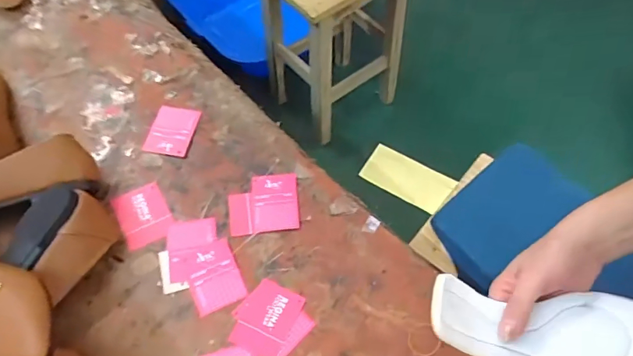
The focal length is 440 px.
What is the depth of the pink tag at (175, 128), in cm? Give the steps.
Edges: (181, 108), (162, 155)
Actual size ≈ 6.6 cm
Size in pixels = sqrt((181 - 162)^2 + (155 - 108)^2) = 51 px
Depth = focal length * actual size / size in pixels = 440 * 6.6 / 51 = 56.9 cm
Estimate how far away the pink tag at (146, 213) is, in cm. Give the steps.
Edges: (133, 189), (154, 243)
Actual size ≈ 6.8 cm
Size in pixels = sqrt((154 - 133)^2 + (243 - 189)^2) = 58 px
Depth = focal length * actual size / size in pixels = 440 * 6.8 / 58 = 51.6 cm
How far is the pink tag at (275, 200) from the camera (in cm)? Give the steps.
Edges: (275, 174), (275, 232)
Actual size ≈ 7.0 cm
Size in pixels = 232 - 174 = 58 px
Depth = focal length * actual size / size in pixels = 440 * 7.0 / 58 = 53.1 cm
